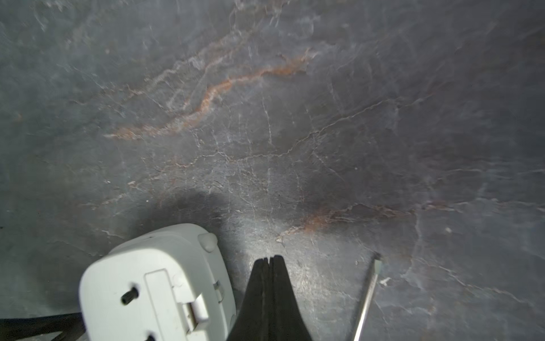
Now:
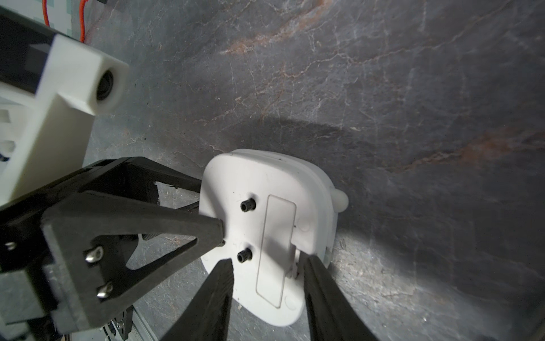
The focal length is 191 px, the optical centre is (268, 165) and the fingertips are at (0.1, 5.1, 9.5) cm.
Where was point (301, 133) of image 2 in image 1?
[198, 216]
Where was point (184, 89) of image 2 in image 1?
[60, 169]
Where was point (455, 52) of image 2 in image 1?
[290, 160]
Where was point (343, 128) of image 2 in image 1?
[230, 210]
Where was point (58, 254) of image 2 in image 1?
out of view
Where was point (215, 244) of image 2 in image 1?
out of view
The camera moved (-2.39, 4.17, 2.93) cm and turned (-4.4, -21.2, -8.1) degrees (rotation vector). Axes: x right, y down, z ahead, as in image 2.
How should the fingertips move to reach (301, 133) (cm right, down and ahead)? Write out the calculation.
Same point in image 1: (198, 216)
Lens distortion: small, but non-square pixels can throw off triangulation
Depth ≈ 13.4 cm
Right of the camera ≈ 2.3 cm
Down from the camera ≈ -2.0 cm
From the fingertips = (right, down, depth) − fingertips = (2.3, -2.0, 13.4) − (0.1, 5.1, 9.5) = (2.2, -7.1, 3.9) cm
Between the fingers? no
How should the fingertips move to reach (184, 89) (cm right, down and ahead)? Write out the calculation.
Same point in image 1: (60, 169)
Lens distortion: small, but non-square pixels can throw off triangulation
Depth ≈ 20.5 cm
Right of the camera ≈ -9.1 cm
Down from the camera ≈ -7.6 cm
From the fingertips = (right, down, depth) − fingertips = (-9.1, -7.6, 20.5) − (0.1, 5.1, 9.5) = (-9.2, -12.7, 11.0) cm
Between the fingers? no
